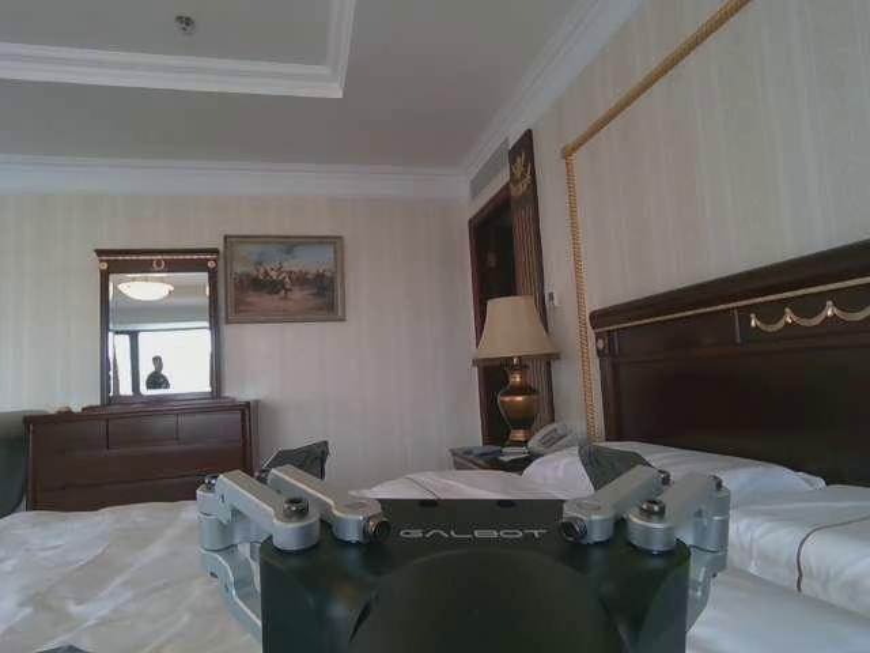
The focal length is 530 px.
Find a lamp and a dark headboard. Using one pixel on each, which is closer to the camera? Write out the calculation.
Lamp: pixel (514, 336), depth ≈ 248.4 cm
Dark headboard: pixel (748, 363), depth ≈ 146.6 cm
Compare the depths: 146.6 < 248.4
Closer to the camera: dark headboard
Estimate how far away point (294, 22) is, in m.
2.432
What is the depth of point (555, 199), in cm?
263.2
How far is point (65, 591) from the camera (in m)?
0.918
